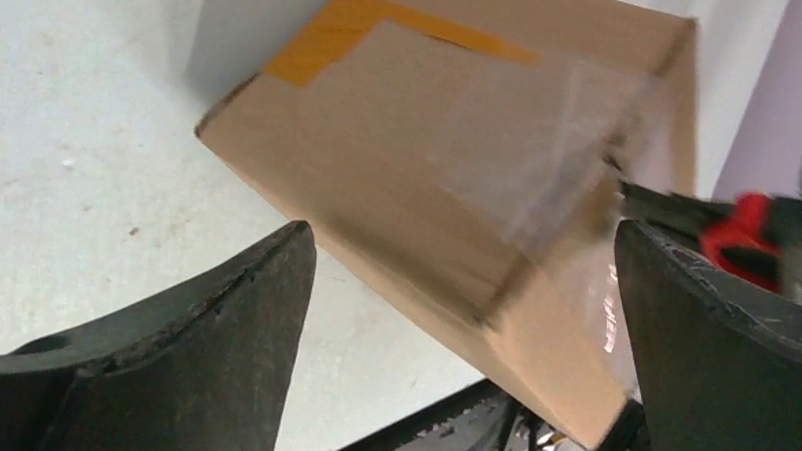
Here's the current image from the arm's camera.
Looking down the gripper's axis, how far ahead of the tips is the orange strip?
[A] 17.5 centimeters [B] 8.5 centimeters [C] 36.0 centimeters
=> B
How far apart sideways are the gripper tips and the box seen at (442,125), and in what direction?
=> left by 0.6 centimeters
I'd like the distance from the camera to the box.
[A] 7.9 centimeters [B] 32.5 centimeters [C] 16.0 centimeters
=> C
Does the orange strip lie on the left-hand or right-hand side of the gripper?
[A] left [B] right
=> A
